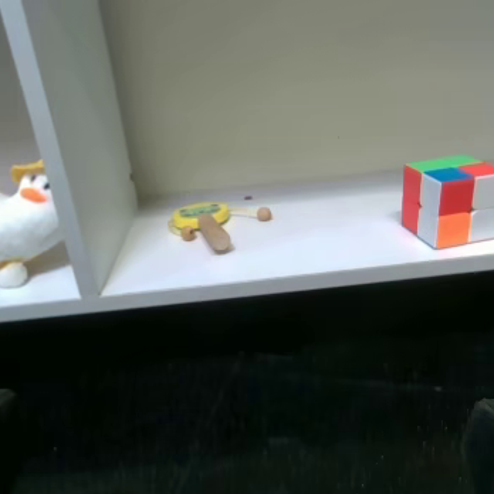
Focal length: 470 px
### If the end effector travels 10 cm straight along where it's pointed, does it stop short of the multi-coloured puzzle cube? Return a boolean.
true

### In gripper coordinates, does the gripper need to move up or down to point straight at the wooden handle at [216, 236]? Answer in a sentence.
It's down in the gripper's frame.

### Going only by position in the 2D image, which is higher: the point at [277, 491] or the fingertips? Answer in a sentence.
In the 2D image, the fingertips appear higher than the point at [277, 491].

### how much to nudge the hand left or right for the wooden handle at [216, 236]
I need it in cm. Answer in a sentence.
That's 2.7 cm left.

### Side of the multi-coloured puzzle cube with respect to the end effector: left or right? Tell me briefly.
Should be right.

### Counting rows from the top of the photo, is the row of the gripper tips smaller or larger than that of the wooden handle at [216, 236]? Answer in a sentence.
The row number is larger for the gripper tips.

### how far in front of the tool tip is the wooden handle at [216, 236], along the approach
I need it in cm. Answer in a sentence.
It's 26.0 cm.

